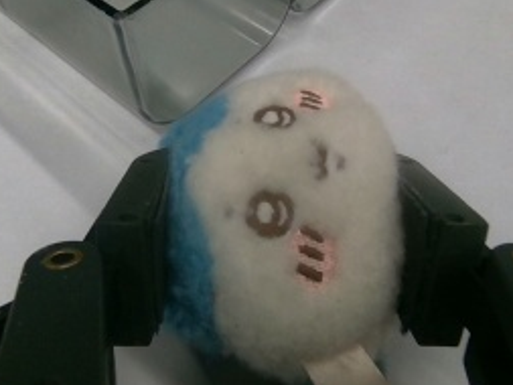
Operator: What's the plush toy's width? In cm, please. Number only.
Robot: 4.0
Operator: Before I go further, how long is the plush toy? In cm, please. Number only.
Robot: 5.7
